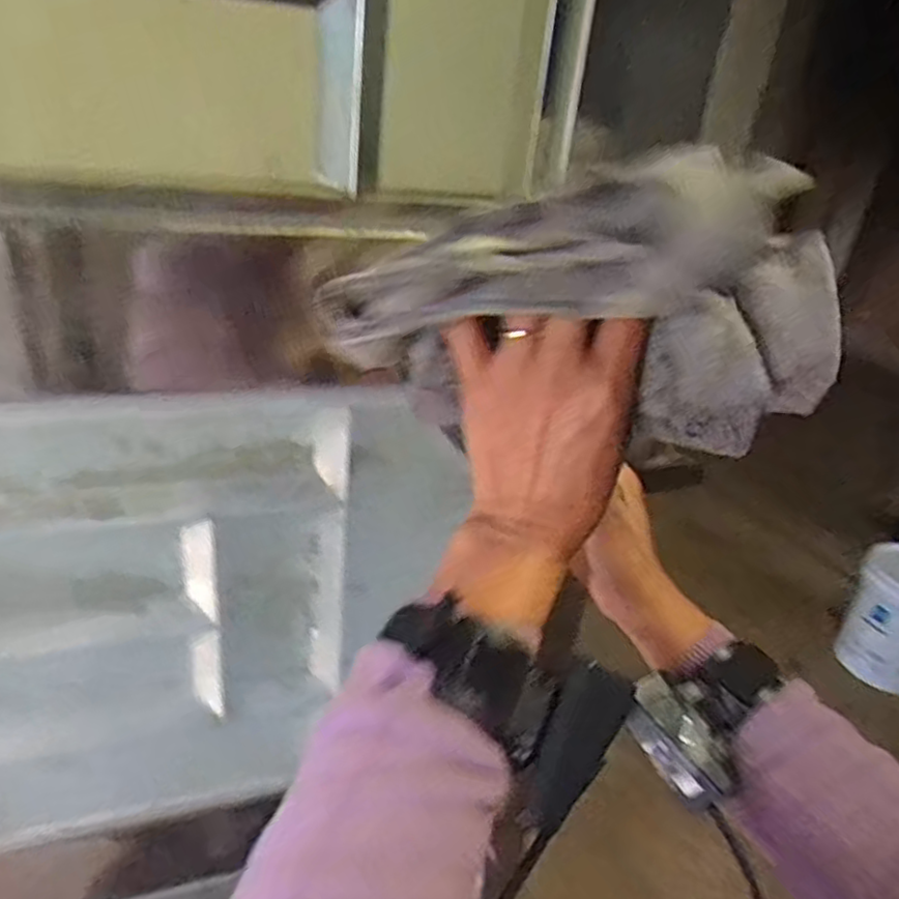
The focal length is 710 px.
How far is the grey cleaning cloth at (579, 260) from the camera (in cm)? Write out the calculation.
Edge pixels: (329, 349), (822, 236)
True size ≈ 21.3 cm
Size in the image = √((822 - 329)² + (349 - 236)²) = 506 px
Distance from the camera = focal length × true size / size in the image = 710 × 21.3 / 506 = 29.9 cm
